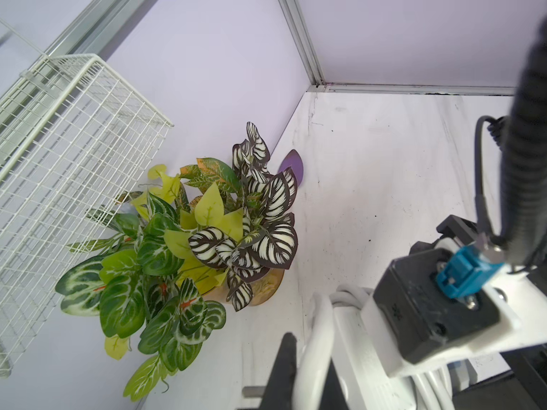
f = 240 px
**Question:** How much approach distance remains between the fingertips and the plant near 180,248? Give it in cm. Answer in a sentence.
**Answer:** Measured along the approach axis, the fingertips are short of the plant near 180,248 by 16.3 cm.

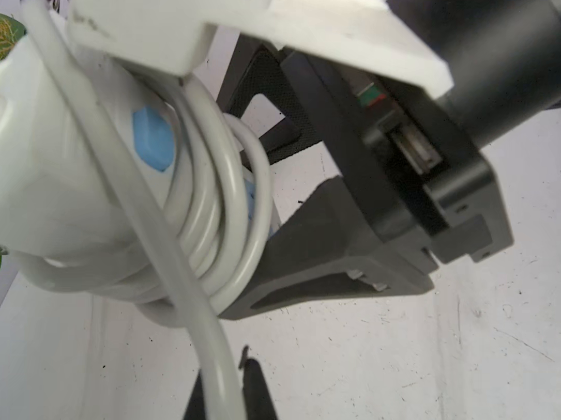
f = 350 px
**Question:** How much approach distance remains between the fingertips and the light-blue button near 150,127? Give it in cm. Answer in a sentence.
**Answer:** Measured along the approach axis, the fingertips are short of the light-blue button near 150,127 by 4.1 cm.

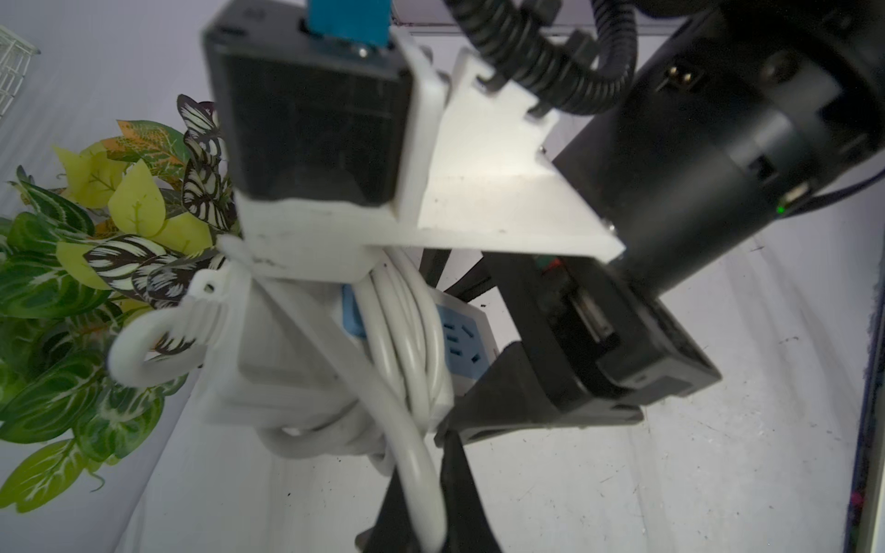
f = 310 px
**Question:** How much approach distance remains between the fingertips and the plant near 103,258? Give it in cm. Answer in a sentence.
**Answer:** Measured along the approach axis, the fingertips are short of the plant near 103,258 by 11.6 cm.

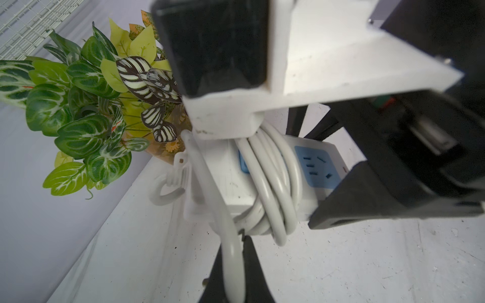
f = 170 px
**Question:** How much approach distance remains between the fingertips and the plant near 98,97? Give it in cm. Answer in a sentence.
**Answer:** Measured along the approach axis, the fingertips are short of the plant near 98,97 by 15.0 cm.

